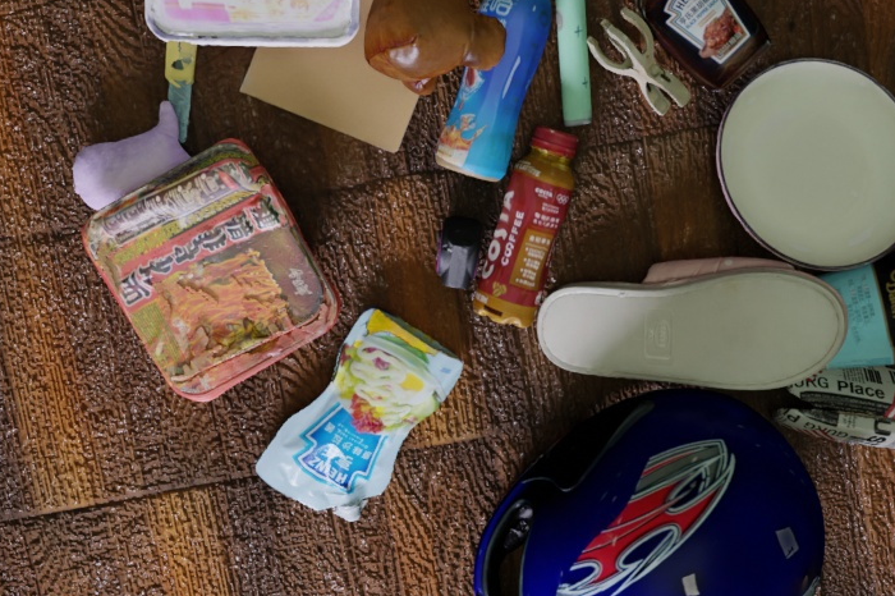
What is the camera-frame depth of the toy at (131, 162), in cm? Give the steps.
Opposite edges: (73, 188), (179, 127)
Actual size parallel to the image plane ≈ 10.5 cm
Size in pixels = √((179 − 73)² + (188 − 127)²) = 122 px
Focal length ≈ 1170 px
Distance = focal length × actual size / size in pixels = 1170 × 10.5 / 122 = 100.7 cm
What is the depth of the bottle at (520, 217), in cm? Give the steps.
Opposite edges: (554, 128), (499, 323)
Actual size parallel to the image plane ≈ 17.8 cm
Size in pixels = √((554 − 499)² + (323 − 128)²) = 203 px
Distance = focal length × actual size / size in pixels = 1170 × 17.8 / 203 = 102.6 cm
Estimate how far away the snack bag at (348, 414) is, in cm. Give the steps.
Opposite edges: (420, 330), (301, 504)
Actual size parallel to the image plane ≈ 18.9 cm
Size in pixels = √((420 − 301)² + (504 − 330)²) = 211 px
Distance = focal length × actual size / size in pixels = 1170 × 18.9 / 211 = 104.8 cm
